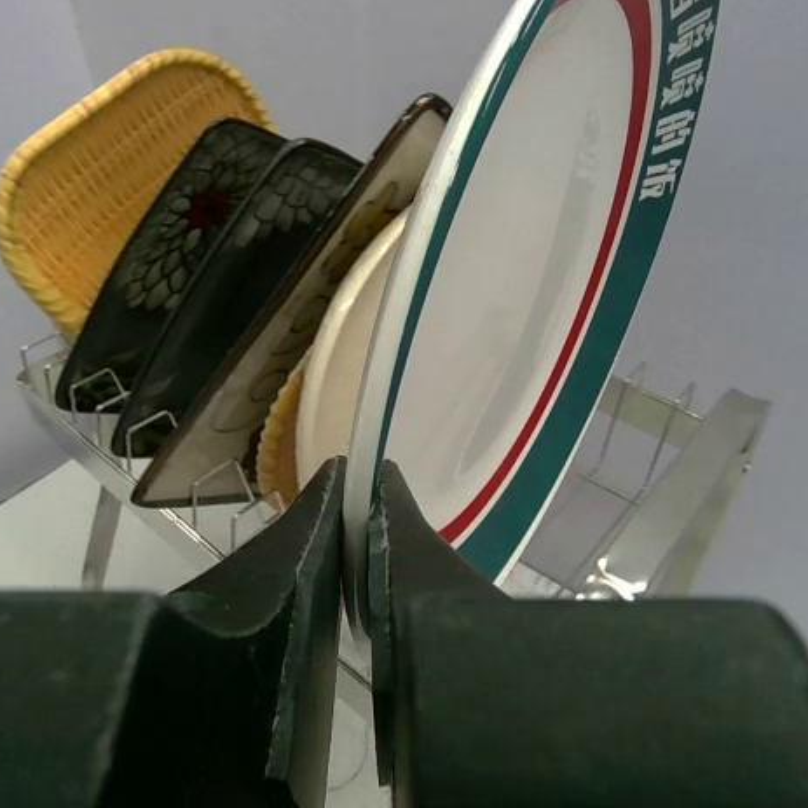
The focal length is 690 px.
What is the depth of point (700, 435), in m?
0.314
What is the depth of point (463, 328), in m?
0.188
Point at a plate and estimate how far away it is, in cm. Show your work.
Position in the image: (219, 431)
Endpoints: (171, 504), (446, 102)
Size in the image = sqrt((446 - 171)**2 + (504 - 102)**2) = 487 px
Real size ~ 20.9 cm
Depth = focal length * real size / size in the image = 690 * 20.9 / 487 = 29.6 cm
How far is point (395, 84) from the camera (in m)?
0.552
